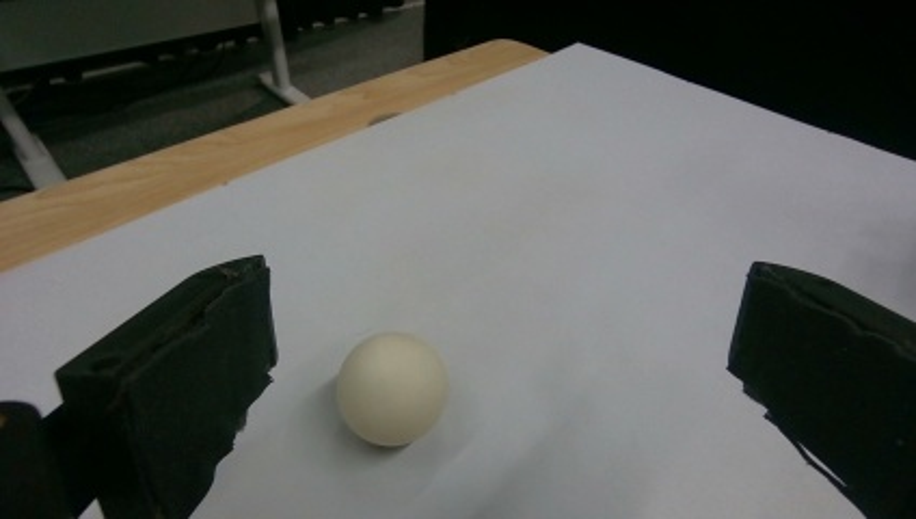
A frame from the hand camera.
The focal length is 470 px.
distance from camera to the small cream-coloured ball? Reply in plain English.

15.5 cm, roughly.

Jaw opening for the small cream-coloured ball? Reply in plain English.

3.9 cm, roughly.

